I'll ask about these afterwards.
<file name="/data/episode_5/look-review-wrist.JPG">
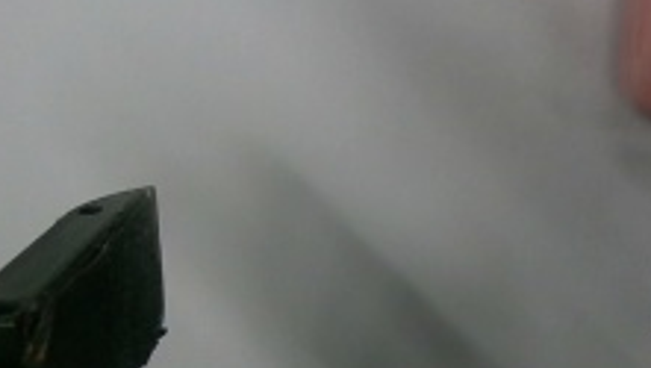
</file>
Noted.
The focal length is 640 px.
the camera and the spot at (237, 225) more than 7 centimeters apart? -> yes
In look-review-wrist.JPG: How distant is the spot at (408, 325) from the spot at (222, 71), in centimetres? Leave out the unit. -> 7.0
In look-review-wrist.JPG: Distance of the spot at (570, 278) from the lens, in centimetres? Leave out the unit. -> 13.3
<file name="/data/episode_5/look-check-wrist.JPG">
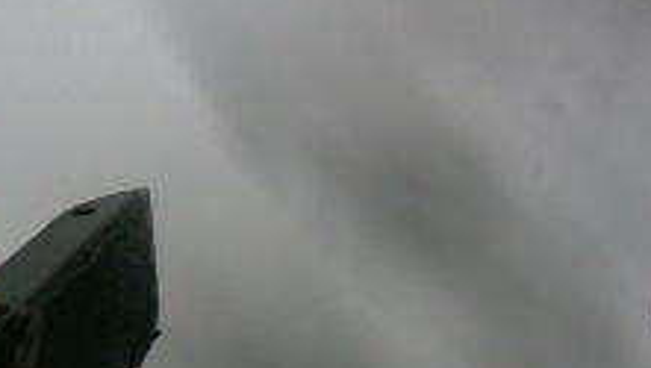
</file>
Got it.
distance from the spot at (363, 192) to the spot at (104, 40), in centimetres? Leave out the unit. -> 6.2
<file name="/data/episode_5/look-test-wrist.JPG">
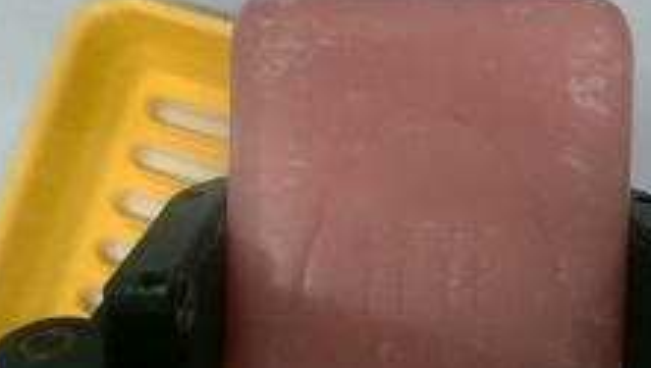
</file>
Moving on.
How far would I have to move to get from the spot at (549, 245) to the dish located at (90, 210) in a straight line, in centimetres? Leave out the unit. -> 18.4
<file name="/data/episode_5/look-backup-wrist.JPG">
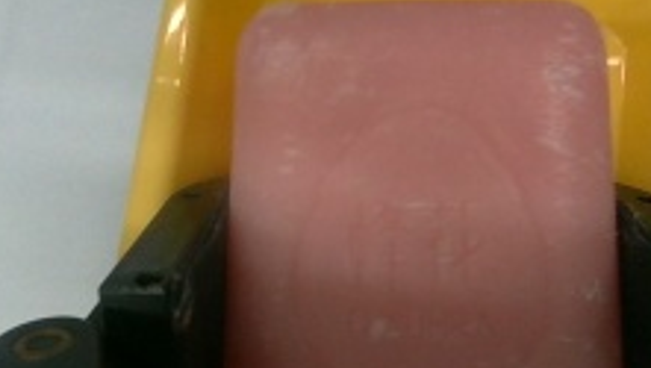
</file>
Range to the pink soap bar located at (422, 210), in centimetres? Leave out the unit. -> 7.1
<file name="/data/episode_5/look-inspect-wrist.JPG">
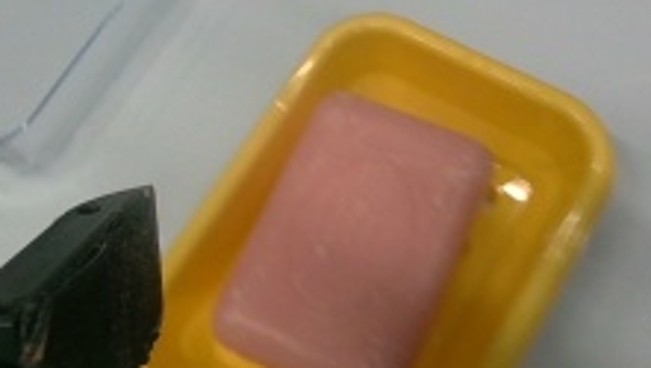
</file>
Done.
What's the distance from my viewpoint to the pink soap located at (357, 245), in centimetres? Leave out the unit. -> 16.1
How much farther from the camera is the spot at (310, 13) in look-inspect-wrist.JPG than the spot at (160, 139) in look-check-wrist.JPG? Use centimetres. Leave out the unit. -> 9.8
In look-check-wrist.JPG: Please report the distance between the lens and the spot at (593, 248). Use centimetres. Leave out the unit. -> 14.2
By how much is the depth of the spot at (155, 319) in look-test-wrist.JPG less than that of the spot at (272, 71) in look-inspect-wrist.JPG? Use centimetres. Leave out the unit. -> 16.6
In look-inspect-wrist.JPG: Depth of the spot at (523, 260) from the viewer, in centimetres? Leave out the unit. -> 17.7
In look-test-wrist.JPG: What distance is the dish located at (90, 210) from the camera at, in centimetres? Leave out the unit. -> 22.1
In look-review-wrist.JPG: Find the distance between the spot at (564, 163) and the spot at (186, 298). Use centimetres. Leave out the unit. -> 8.7
